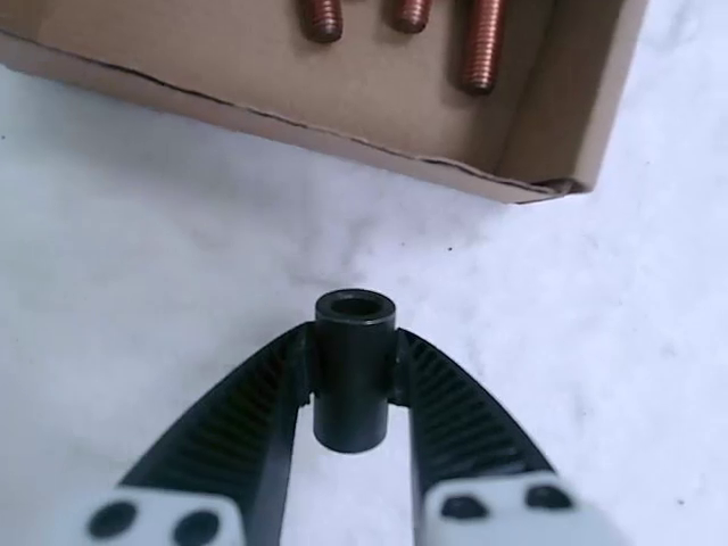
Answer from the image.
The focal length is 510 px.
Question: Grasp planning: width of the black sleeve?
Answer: 0.8 inches

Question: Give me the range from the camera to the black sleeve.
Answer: 4.9 inches

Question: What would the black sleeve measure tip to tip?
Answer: 1.6 inches

